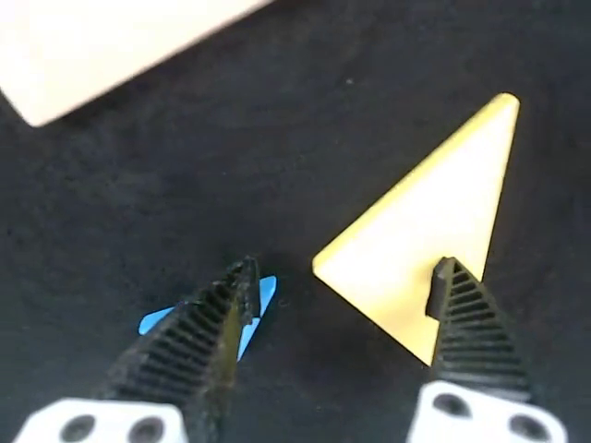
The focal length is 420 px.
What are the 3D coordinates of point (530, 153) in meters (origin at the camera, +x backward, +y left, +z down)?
(-0.115, -0.066, -0.017)

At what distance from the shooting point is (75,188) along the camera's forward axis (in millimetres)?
118

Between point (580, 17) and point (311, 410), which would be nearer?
point (580, 17)

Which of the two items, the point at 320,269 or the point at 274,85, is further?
the point at 320,269

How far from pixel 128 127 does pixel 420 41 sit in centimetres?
7.7

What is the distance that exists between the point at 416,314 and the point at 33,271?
0.121m

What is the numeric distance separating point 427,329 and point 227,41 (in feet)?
0.353

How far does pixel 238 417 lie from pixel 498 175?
0.416ft

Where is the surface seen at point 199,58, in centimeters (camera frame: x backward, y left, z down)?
(-10.3, 2.2, -3.8)

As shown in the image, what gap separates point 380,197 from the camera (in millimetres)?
121

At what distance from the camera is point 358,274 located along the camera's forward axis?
12.8 centimetres

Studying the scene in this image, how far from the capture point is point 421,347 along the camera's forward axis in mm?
143

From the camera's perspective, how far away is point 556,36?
0.333ft

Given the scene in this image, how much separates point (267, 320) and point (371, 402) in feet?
0.184

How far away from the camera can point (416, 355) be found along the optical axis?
145mm

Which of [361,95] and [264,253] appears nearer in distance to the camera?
[361,95]

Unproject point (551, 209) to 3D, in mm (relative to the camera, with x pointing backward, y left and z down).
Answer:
(-124, -77, -2)

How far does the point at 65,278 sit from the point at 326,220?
0.274 ft

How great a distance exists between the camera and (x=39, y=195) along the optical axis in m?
0.119

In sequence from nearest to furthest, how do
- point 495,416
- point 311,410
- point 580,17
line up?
1. point 495,416
2. point 580,17
3. point 311,410

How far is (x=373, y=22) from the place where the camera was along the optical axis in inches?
3.93

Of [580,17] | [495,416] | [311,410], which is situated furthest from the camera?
[311,410]

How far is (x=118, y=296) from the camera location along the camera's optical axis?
0.444 feet
